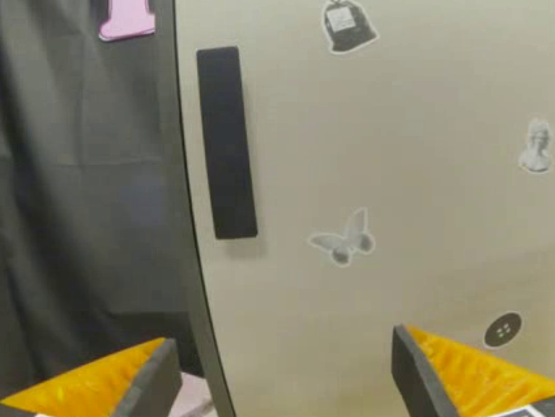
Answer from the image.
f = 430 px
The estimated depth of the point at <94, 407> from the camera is 103 millimetres.
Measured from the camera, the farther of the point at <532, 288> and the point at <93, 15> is the point at <93, 15>.
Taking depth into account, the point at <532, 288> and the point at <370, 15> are 314 millimetres apart.
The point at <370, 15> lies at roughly 286 millimetres from the camera.
